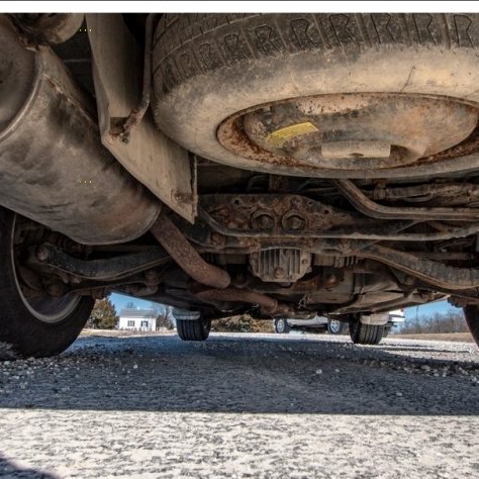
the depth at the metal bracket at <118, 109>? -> Roughly 79.4 cm.
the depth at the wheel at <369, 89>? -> Roughly 71.5 cm.
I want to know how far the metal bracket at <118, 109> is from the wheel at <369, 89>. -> Around 35.5 cm, point to point.
